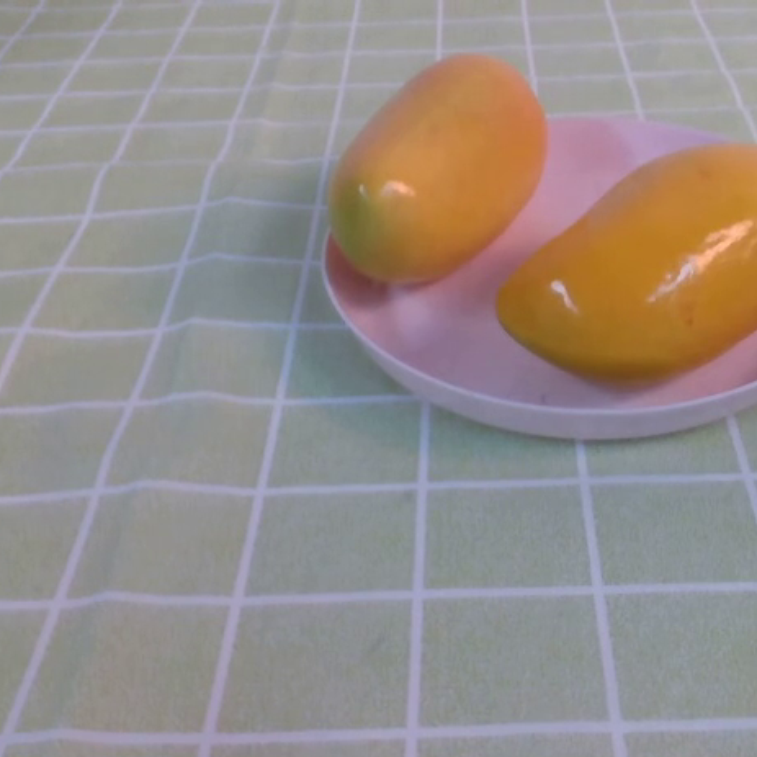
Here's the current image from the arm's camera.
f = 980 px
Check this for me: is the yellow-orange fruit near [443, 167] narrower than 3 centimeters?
nope
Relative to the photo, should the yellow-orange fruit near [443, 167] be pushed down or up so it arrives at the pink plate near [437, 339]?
down
